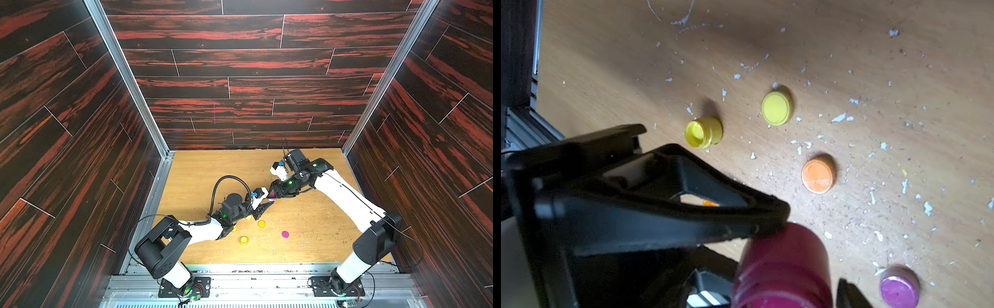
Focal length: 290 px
Operator: Find the distance between the yellow jar at (702, 132) and the camera. No need to be exact.
Robot: 321 millimetres.
Operator: Would you say the spot at pixel (595, 160) is behind the spot at pixel (972, 89), depth-wise, from the camera's view? Answer yes or no.
Robot: No
Operator: Estimate the distance from the camera to the bench at (963, 59). No need to be exact.
Robot: Roughly 214 millimetres from the viewpoint.
Operator: Which of these is closer to the viewer: the spot at pixel (732, 200) or the spot at pixel (761, 301)?
Robot: Closer: the spot at pixel (761, 301)
